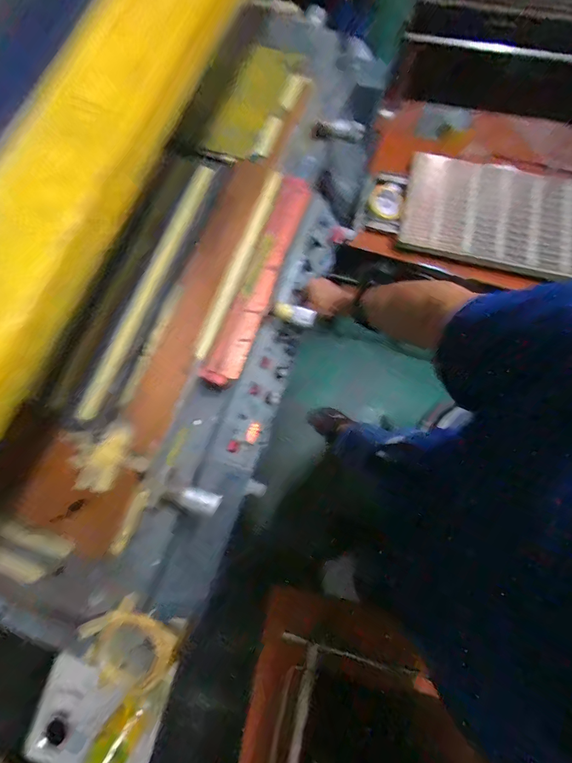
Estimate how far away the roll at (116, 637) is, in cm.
51.6
